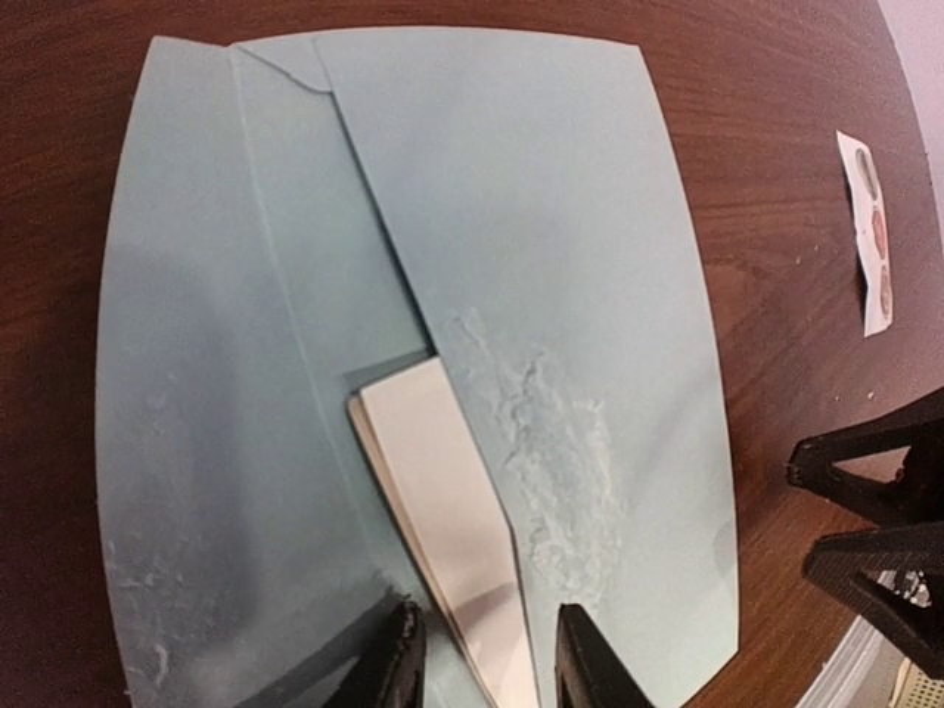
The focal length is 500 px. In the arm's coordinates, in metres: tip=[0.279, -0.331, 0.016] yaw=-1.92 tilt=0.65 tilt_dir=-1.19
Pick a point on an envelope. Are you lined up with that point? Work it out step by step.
Envelope: pixel (345, 205)
Going straight down, the gripper lands at: (470, 609)
Error right in the image ≈ -0.028 m
Error up in the image ≈ 0.081 m
Image right, in the arm's axes = (cos(yaw), sin(yaw)) = (cos(-1.92), sin(-1.92)) = (-0.342, -0.940)
Image up, in the arm's axes = (-sin(yaw), cos(yaw)) = (0.940, -0.342)
Move = error right × image right + error up × image up = -0.028 × (-0.342, -0.940) + 0.081 × (0.940, -0.342) = (0.086, -0.001) m
Target = tip + move = (0.279, -0.331) + (0.086, -0.001) = (0.365, -0.332) m
Length of the move = √(0.086² + (-0.001)²) = 0.086 m
Lined up (within 0.02 m)? 0.086 ≥ 0.02, so no
